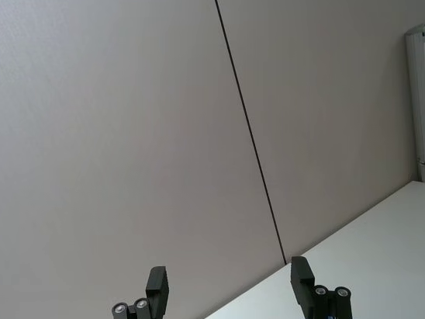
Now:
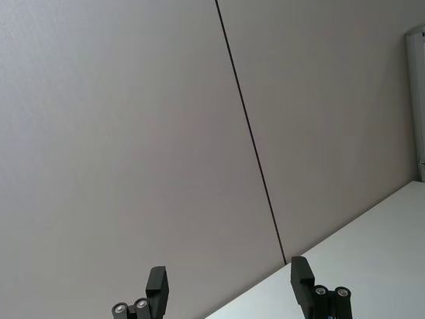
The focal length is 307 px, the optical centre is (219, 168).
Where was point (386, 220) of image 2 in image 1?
[386, 220]
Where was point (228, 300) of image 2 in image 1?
[228, 300]
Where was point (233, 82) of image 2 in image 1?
[233, 82]
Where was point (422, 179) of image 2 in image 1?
[422, 179]
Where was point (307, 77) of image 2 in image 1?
[307, 77]
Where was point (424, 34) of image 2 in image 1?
[424, 34]
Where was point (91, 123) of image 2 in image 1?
[91, 124]
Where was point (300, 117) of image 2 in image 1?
[300, 117]
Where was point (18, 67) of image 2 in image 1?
[17, 68]
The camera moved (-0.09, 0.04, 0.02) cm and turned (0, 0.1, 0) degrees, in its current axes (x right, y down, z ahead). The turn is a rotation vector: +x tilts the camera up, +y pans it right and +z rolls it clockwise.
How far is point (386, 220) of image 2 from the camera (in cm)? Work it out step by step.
Same point in image 1: (386, 220)
Lens distortion: small
Corrected for the turn = (386, 220) rotated by (0, -0.1, 0) degrees = (385, 220)
Parallax in x = 385 - 386 = -1 px, too small to triangulate
Depth by eye ≈ 65.7 cm
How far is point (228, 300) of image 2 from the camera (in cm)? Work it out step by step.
Same point in image 1: (228, 300)
Lens distortion: small
Corrected for the turn = (228, 300) rotated by (0, -0.1, 0) degrees = (227, 300)
Parallax in x = 227 - 228 = -1 px, too small to triangulate
Depth by eye ≈ 55.4 cm
